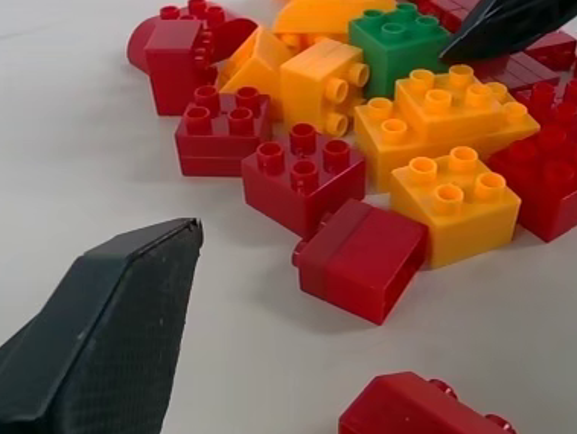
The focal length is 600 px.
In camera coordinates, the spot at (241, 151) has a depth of 21.9 cm.
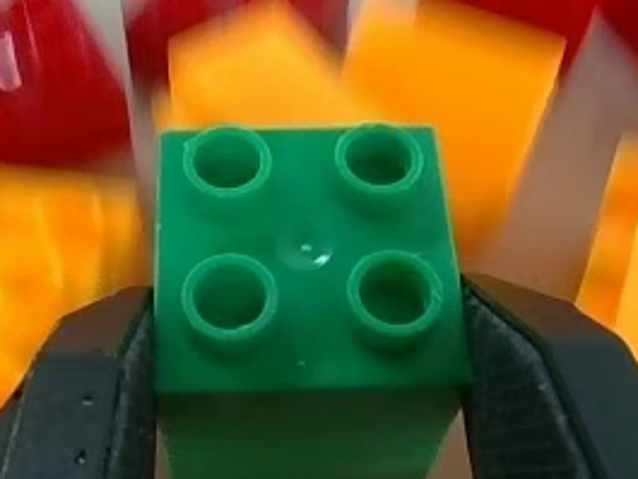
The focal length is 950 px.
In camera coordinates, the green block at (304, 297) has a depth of 9.1 cm.
